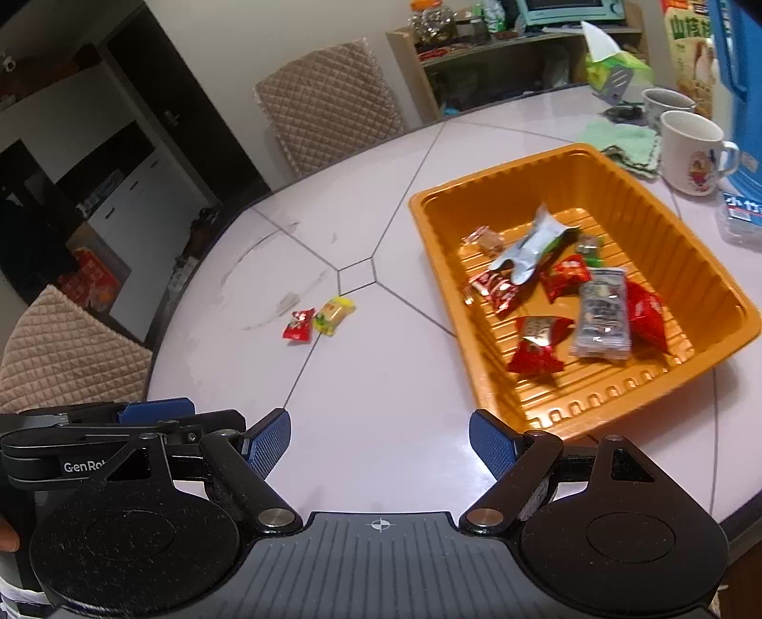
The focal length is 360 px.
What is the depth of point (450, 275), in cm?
26.1
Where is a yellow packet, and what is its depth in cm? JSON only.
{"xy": [337, 308], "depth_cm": 37.2}
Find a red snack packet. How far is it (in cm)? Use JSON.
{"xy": [541, 334], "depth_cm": 23.5}
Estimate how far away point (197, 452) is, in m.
0.085
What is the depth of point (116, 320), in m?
1.761
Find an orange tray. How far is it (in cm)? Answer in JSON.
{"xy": [501, 187], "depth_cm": 32.9}
